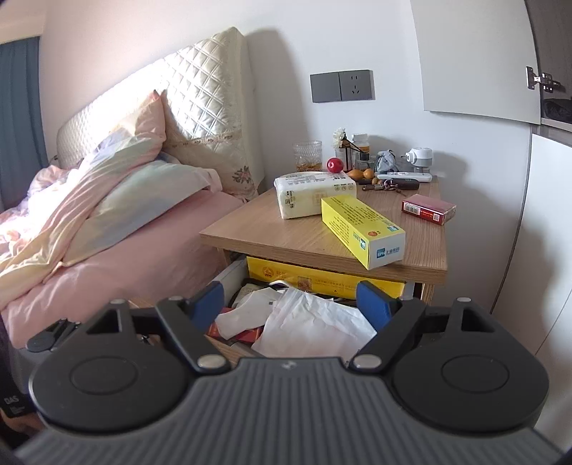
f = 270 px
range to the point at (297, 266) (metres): 0.442
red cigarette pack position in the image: (427, 209)
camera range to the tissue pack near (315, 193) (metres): 0.452
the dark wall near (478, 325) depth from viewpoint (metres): Dark wall not visible.
